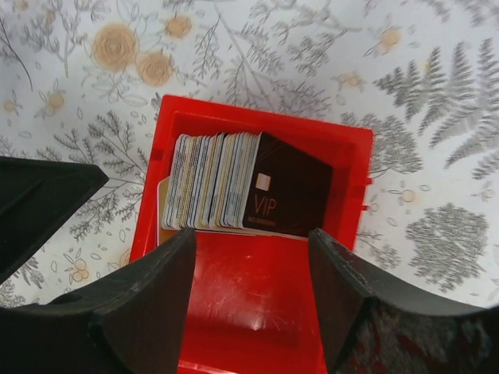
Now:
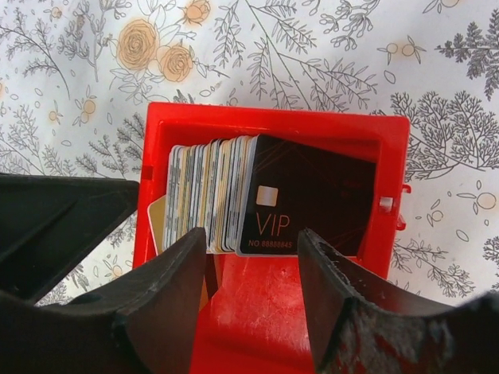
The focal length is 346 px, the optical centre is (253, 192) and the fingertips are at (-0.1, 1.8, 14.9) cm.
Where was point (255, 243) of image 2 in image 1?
[252, 220]
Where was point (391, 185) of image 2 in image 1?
[360, 181]
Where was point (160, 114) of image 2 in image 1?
[174, 105]
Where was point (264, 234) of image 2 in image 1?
[259, 213]
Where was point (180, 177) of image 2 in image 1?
[185, 162]
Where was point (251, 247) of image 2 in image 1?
[249, 223]
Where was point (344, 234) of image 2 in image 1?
[308, 220]
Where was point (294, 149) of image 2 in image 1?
[282, 147]
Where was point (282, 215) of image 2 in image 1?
[271, 199]
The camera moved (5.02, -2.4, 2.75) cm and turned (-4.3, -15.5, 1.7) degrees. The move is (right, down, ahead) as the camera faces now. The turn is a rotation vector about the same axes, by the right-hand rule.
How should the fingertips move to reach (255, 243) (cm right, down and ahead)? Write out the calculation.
Same point in image 1: (252, 220)
Lens distortion: small
Corrected for the turn = (252, 220) rotated by (4.3, 15.5, -1.7) degrees = (348, 193)
Disparity in x = 348 - 255 = 93 px
Pixels from centre = 348 - 253 = 95 px
Depth = (focal length * move right - pixels from centre * move ahead) / disparity = (346 * 5.02 - 95 * 2.75) / 93 = (1736.92 - 261.25) / 93 = 1475.67 / 93 = 15.9 cm
Right of the camera = (x - centre x) * depth / focal length = (255 - 253) * 15.9 / 346 = 0.1 cm
Down from the camera = (y - centre y) * depth / focal length = (243 - 192) * 15.9 / 346 = 2.3 cm
From the fingertips = (right, down, depth) - fingertips = (0.1, 2.3, 15.9) - (-0.1, 1.8, 14.9) = (0.2, 0.5, 1.0) cm
If I closed now, would that point be between the fingertips? maybe
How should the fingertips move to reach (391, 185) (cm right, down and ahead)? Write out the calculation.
Same point in image 1: (360, 181)
Lens distortion: small
Corrected for the turn = (360, 181) rotated by (4.3, 15.5, -1.7) degrees = (475, 146)
Disparity in x = 475 - 391 = 84 px
Pixels from centre = 475 - 253 = 222 px
Depth = (focal length * move right - pixels from centre * move ahead) / disparity = (346 * 5.02 - 222 * 2.75) / 84 = (1736.92 - 610.5) / 84 = 1126.42 / 84 = 13.4 cm
Right of the camera = (x - centre x) * depth / focal length = (391 - 253) * 13.4 / 346 = 5.3 cm
Down from the camera = (y - centre y) * depth / focal length = (185 - 192) * 13.4 / 346 = -0.3 cm
From the fingertips = (right, down, depth) - fingertips = (5.3, -0.3, 13.4) - (-0.1, 1.8, 14.9) = (5.4, -2.1, -1.5) cm
If I closed now, would that point be between the fingertips? no
